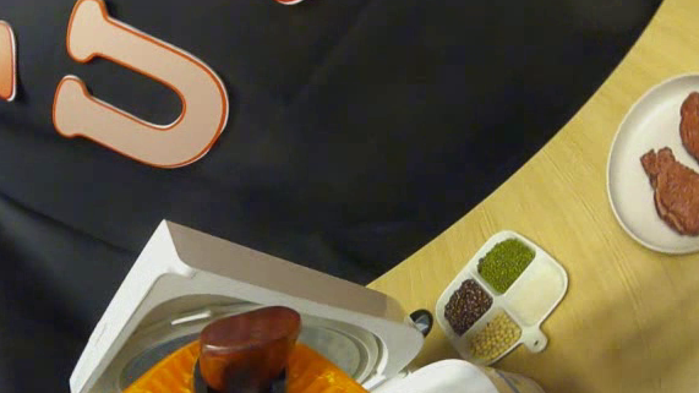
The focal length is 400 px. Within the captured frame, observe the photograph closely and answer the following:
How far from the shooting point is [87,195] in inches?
26.22

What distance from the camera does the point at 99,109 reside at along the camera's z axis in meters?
0.52

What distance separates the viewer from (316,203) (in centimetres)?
68.2

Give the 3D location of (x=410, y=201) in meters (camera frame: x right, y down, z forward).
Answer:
(0.109, 0.011, 0.688)

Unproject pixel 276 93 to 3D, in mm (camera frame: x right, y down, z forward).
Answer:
(-99, -163, 521)

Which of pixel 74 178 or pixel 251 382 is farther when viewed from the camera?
pixel 74 178

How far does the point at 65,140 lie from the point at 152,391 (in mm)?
674

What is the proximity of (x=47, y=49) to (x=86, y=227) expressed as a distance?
0.49 meters

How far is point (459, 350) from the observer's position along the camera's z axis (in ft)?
1.54

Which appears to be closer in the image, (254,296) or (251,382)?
(251,382)

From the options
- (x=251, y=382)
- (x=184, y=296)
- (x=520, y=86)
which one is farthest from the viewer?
(x=520, y=86)

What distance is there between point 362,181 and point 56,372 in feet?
2.41

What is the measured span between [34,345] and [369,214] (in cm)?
72.9

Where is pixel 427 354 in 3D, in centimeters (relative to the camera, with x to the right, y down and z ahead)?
(12.8, 25.6, 52.1)

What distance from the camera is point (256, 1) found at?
419 millimetres

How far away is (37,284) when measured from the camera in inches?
24.16

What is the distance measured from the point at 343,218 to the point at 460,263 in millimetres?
242

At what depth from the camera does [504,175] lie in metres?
0.65

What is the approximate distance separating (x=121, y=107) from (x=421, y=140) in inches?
18.67

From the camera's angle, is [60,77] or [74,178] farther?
[74,178]

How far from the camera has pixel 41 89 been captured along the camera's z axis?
1.566 feet

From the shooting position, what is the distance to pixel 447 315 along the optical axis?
52.4 centimetres

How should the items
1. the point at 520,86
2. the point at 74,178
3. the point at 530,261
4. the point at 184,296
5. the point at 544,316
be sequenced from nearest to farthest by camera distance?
the point at 184,296, the point at 544,316, the point at 530,261, the point at 520,86, the point at 74,178
